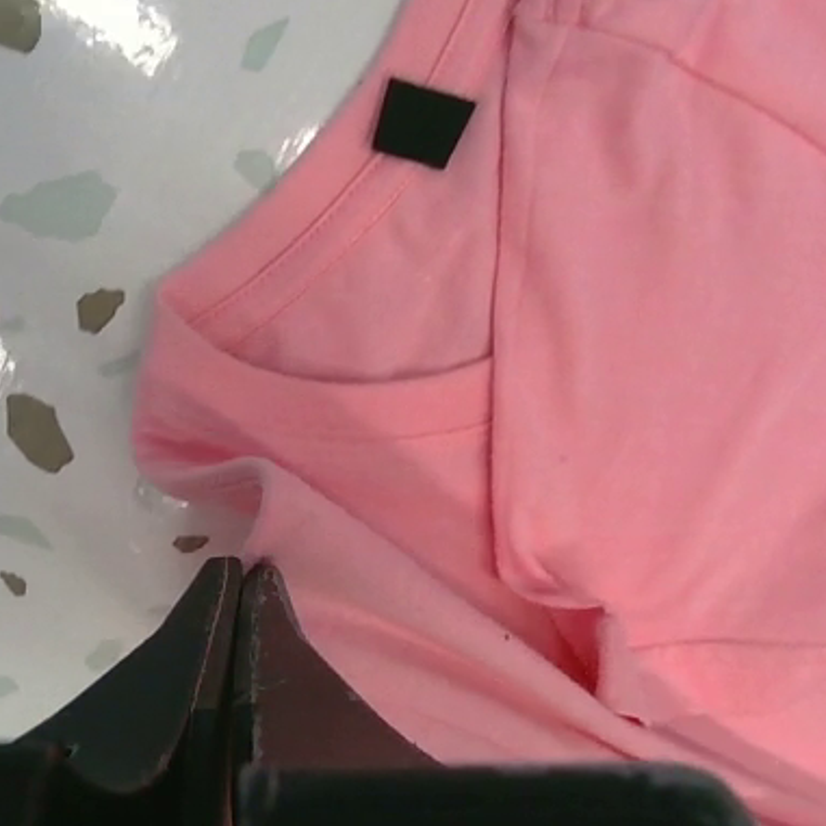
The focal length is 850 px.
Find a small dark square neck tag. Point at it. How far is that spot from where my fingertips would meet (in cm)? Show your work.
Where the fingertips would meet: pixel (242, 578), depth: about 14.8 cm
Small dark square neck tag: pixel (421, 122), depth: about 18.8 cm
Forward = object depth - fingertip depth = 18.8 - 14.8 = 4.0 cm
Right of the fingertips: about 3.8 cm
Down from the fingertips: about -9.5 cm
Distance = sqrt(forward^2 + right^2 + down^2) = sqrt(4.0^2 + 3.8^2 + (-9.5)^2) = 11.0 cm
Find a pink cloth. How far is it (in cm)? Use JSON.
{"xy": [586, 415], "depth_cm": 21.6}
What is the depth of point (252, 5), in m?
0.178
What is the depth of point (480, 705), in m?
0.227
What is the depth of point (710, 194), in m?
0.206
